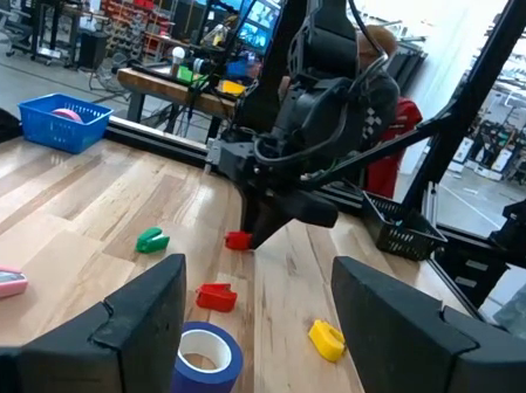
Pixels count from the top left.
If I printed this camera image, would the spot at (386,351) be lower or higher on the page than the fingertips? lower
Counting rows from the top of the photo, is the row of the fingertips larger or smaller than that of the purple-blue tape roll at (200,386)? smaller
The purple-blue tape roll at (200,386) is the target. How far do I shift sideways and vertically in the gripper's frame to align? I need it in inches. 1.2 inches to the left, then 6.1 inches down
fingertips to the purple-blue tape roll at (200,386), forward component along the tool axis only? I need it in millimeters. 118 millimeters
